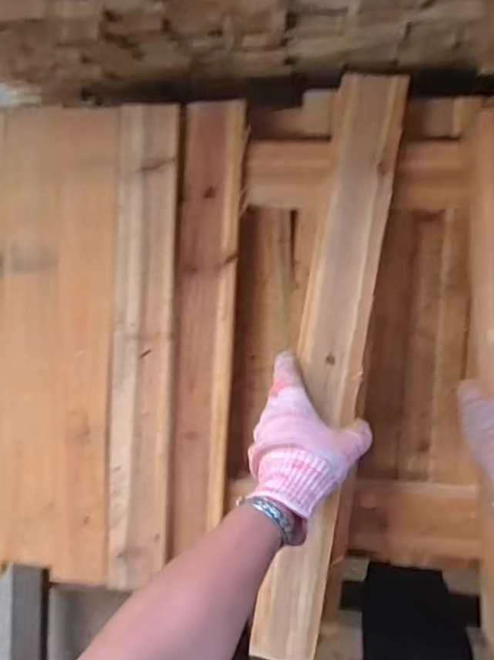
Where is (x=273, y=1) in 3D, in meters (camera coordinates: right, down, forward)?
(0.027, -0.343, 0.586)

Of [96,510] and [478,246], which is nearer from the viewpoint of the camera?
[478,246]

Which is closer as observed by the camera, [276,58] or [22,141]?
[22,141]

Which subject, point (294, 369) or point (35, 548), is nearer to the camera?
point (294, 369)

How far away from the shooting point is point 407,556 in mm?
605

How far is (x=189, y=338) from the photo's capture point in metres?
0.596

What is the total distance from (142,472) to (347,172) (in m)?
0.373

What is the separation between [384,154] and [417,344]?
8.17 inches

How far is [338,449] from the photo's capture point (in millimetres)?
490

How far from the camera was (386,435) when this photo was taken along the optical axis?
630 mm

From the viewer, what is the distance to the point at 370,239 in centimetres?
53.7

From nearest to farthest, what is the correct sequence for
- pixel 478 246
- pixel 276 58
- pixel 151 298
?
1. pixel 478 246
2. pixel 151 298
3. pixel 276 58

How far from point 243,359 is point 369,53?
1.525 ft

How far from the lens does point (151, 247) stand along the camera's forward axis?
58.2 cm

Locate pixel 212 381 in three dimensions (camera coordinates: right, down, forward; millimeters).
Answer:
(-36, 56, 598)

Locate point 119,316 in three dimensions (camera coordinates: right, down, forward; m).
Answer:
(-0.136, -0.014, 0.593)

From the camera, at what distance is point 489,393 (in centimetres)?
51.2

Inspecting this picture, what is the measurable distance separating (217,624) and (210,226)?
0.381 metres

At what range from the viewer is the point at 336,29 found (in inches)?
27.03

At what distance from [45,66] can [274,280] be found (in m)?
0.563

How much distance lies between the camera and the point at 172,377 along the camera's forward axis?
1.938ft

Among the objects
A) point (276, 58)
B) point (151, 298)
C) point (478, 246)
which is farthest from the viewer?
point (276, 58)

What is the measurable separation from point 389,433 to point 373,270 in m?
0.200
